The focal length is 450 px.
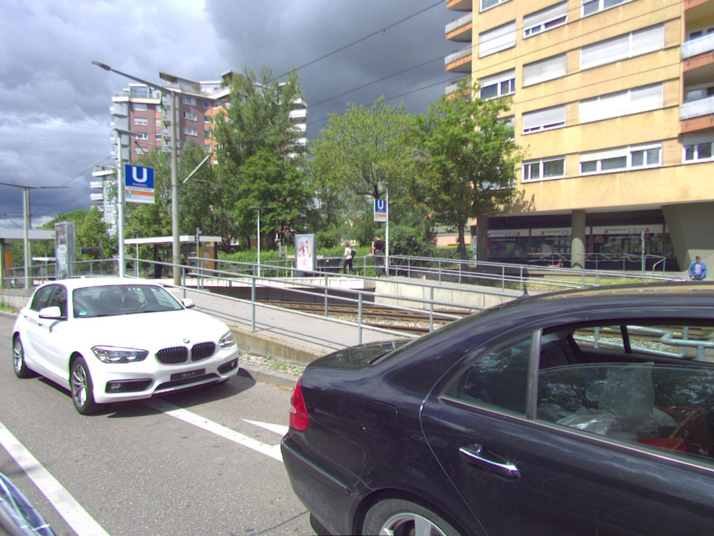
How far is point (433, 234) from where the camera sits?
6939 cm

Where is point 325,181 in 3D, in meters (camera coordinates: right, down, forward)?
(-2.61, -6.96, 36.63)

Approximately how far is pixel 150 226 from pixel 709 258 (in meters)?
55.2

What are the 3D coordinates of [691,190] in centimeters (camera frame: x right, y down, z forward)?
(1565, -354, 2085)

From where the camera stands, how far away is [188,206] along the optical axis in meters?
55.0

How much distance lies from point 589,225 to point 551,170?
4.56 meters

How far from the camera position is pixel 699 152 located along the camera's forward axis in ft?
68.2

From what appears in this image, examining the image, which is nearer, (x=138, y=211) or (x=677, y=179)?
(x=677, y=179)

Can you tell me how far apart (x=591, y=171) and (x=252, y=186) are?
38.3m

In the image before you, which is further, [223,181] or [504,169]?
[223,181]

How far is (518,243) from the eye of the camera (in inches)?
1209

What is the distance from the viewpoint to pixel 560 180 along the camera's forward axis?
24974 millimetres

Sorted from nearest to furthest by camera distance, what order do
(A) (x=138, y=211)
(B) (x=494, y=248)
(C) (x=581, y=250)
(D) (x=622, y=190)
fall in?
(D) (x=622, y=190)
(C) (x=581, y=250)
(B) (x=494, y=248)
(A) (x=138, y=211)

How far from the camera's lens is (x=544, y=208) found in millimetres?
25642

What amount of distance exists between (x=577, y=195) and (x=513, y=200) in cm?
367

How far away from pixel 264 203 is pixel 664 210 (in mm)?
37785

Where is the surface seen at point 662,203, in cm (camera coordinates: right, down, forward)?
(1519, -315, 2217)

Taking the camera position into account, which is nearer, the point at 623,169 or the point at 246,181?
the point at 623,169

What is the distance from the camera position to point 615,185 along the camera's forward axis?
2306 cm

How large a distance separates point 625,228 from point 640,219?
2.89 feet

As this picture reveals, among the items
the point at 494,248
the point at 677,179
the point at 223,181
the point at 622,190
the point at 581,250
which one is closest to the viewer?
the point at 677,179

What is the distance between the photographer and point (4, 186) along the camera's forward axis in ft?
130

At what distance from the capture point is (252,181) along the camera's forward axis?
51.6 meters
